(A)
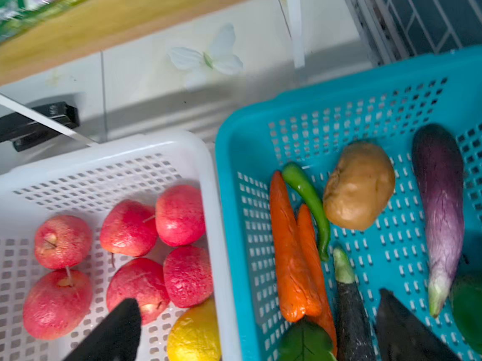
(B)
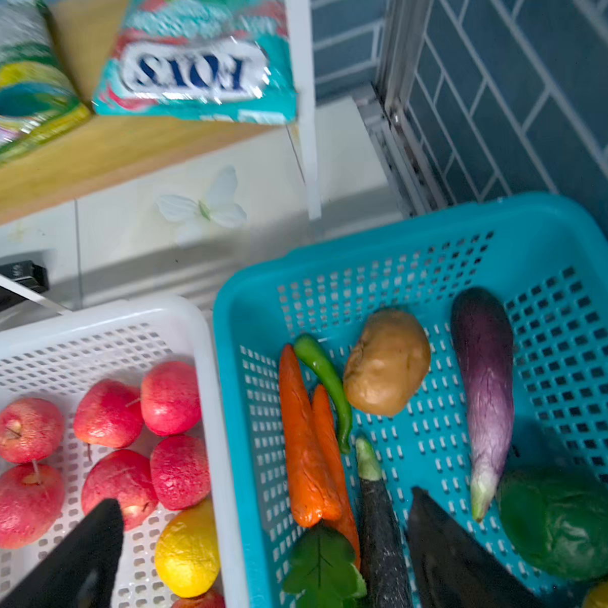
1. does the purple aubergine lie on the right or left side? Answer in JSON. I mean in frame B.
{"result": "right"}
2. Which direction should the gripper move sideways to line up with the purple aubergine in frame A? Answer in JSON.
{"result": "right"}
